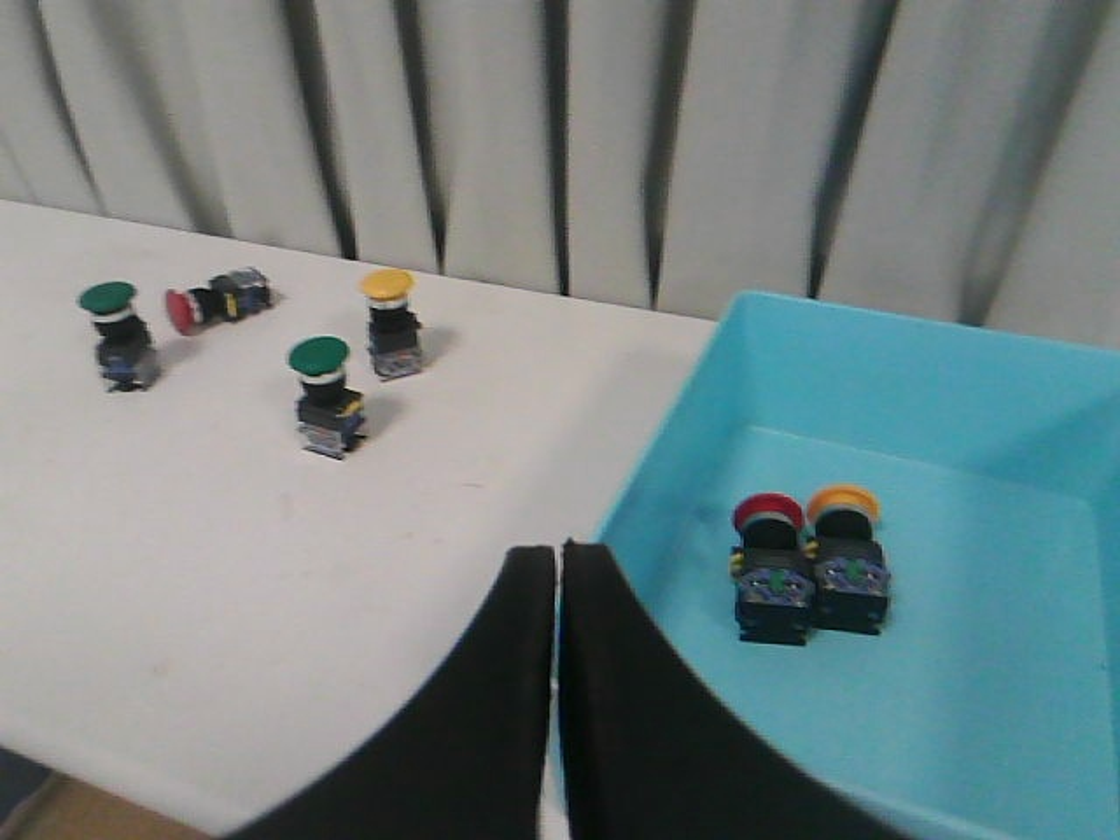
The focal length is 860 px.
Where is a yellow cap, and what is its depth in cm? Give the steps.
Position in the image: (387, 284)
Endpoints: (361, 285), (413, 285)
Size in pixels = 413 - 361 = 52 px
Physical size ≈ 3.8 cm
Depth = focal length × physical size / size in pixels = 860 × 3.8 / 52 = 62.8 cm
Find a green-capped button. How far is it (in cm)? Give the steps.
Position in the image: (102, 298)
Endpoints: (79, 298), (132, 298)
Size in pixels = 132 - 79 = 53 px
Physical size ≈ 3.7 cm
Depth = focal length × physical size / size in pixels = 860 × 3.7 / 53 = 60.0 cm
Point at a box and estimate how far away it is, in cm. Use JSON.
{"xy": [966, 721], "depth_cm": 40.7}
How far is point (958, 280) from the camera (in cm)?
64.0
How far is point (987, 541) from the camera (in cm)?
49.7
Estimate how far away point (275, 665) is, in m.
0.45
